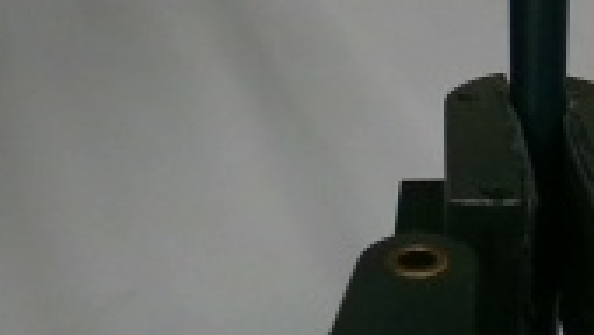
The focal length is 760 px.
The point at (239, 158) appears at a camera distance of 20.3cm.
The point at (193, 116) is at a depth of 21.3cm.
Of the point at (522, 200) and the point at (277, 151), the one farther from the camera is the point at (277, 151).
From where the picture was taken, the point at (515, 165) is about 7.1cm away.
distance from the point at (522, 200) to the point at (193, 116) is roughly 15.4cm
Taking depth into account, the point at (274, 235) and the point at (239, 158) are 2.5cm apart.
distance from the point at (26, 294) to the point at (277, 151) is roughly 6.5cm
